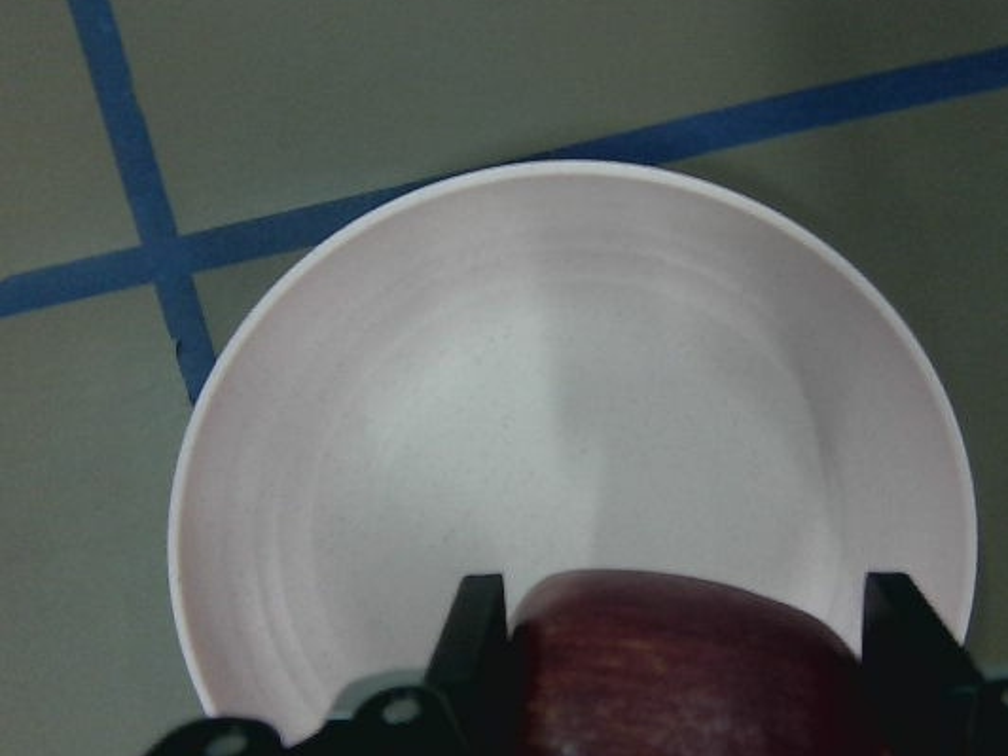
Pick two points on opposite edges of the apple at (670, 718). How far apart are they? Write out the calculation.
Real size ≈ 5.4 cm
Endpoints: (522, 718), (870, 718)
Apparent size = 870 - 522 = 348 px
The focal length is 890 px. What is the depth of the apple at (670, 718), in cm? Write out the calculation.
Depth = focal length × real size / apparent size = 890 × 5.4 / 348 = 13.8 cm
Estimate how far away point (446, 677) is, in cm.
11.7
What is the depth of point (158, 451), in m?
0.24
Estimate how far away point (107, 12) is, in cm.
21.6
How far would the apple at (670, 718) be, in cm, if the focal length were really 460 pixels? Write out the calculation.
Depth = focal length × real size / apparent size = 460 × 5.4 / 348 = 7.1 cm
